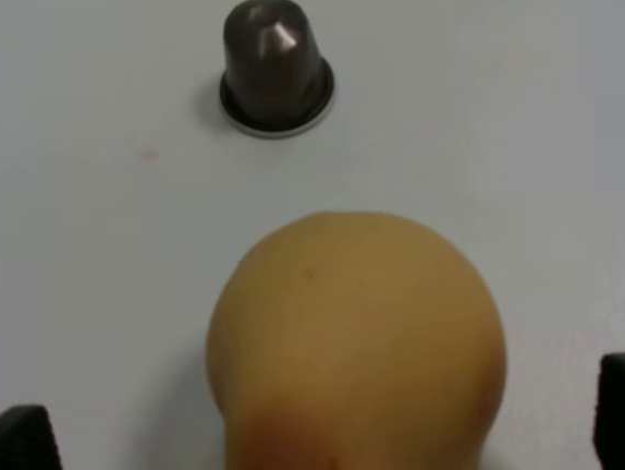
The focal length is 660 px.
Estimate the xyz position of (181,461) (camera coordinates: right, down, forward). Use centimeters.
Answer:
(-3.0, 5.2, 15.1)

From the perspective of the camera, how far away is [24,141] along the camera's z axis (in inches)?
8.02

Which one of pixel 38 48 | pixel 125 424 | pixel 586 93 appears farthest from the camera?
pixel 38 48

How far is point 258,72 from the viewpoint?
0.182 meters

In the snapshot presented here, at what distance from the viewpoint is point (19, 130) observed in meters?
0.206

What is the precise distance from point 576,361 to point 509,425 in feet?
0.073

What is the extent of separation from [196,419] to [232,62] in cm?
9.5

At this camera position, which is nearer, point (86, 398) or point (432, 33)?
point (86, 398)

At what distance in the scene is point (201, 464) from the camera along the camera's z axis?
0.151 meters

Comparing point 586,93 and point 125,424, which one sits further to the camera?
point 586,93

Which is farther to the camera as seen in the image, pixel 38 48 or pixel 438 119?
pixel 38 48

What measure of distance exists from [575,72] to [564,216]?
0.161 ft

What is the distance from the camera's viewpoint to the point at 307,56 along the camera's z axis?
18.4 centimetres

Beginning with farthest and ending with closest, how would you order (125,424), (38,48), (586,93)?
(38,48), (586,93), (125,424)

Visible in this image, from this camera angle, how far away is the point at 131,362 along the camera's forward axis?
16.5 cm

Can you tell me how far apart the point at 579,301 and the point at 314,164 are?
0.257ft

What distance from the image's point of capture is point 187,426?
0.509ft

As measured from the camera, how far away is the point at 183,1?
0.744 ft

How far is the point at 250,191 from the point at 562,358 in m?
0.091

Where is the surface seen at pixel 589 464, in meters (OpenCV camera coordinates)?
(0.059, 0.049, 0.142)

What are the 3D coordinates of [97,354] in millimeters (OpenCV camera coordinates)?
(-54, 30, 167)

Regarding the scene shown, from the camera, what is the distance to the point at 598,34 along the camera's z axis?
200 mm

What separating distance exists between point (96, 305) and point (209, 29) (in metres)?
0.099
